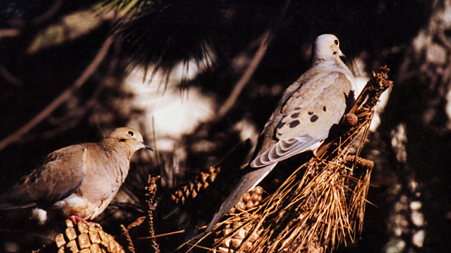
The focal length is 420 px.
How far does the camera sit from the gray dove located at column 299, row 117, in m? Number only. 0.474
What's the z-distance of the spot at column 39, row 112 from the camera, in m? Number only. 0.555
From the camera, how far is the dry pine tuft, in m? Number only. 0.467
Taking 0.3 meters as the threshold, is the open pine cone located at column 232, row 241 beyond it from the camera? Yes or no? yes
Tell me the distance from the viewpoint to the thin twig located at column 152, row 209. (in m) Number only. 0.513
